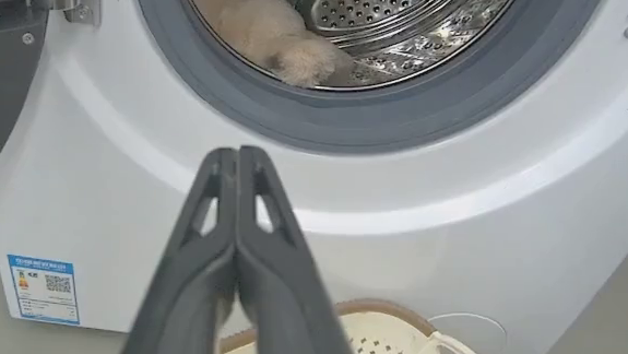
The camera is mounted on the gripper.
camera to the white front-loading washing machine at x=434, y=187 distance pls

52 centimetres

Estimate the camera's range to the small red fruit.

no small red fruit in view

At which pixel can you see a fluffy cream-beige plush toy, and how far away, in centimeters?

x=259, y=23, 58 centimetres

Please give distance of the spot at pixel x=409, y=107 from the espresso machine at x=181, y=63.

espresso machine not found

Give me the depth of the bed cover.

not in the image

